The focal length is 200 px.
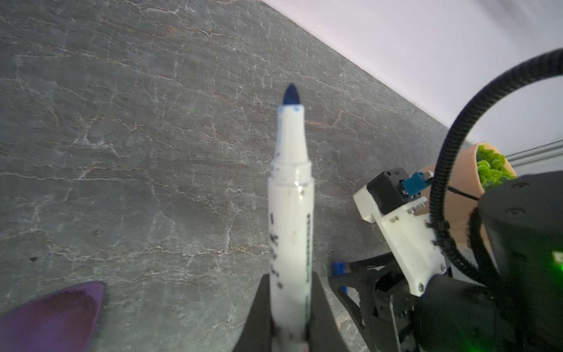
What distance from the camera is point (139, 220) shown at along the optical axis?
18.1 cm

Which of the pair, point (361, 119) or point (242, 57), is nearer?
point (242, 57)

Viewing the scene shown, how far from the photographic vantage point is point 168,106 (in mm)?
221

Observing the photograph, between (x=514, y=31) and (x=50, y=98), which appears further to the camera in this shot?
(x=514, y=31)

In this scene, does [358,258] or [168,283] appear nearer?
[168,283]

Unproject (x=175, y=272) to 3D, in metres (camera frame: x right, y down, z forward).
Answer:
(-0.100, 0.085, 0.181)

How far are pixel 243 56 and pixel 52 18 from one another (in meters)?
0.195

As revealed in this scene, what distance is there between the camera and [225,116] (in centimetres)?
24.9

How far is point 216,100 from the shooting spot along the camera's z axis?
0.819 feet

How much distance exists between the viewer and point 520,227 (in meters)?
0.087

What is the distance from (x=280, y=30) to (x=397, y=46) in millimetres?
239

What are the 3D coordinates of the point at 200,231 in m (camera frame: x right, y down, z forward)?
(-0.086, 0.055, 0.200)

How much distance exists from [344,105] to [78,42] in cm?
35.3

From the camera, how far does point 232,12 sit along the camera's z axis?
305 mm

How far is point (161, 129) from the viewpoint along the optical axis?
21.1 centimetres

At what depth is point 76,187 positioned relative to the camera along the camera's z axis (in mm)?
168

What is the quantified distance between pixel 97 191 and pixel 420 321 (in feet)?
0.930

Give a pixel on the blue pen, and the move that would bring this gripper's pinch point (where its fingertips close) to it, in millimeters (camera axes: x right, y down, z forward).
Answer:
(291, 213), offset (2, -41, -41)
